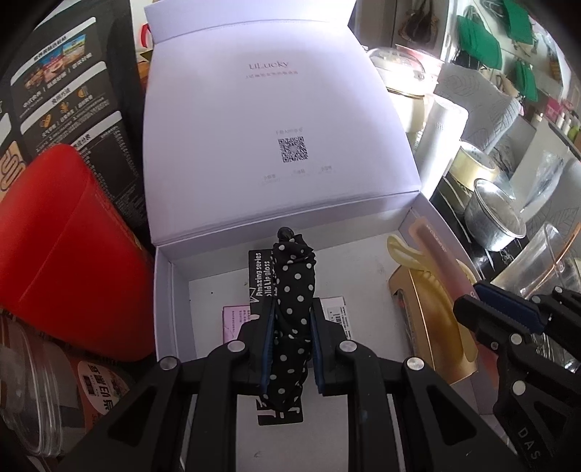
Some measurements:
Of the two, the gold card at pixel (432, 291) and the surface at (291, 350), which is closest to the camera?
the surface at (291, 350)
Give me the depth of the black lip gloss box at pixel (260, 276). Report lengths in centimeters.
14.6cm
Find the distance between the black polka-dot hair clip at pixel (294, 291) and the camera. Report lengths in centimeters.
11.1cm
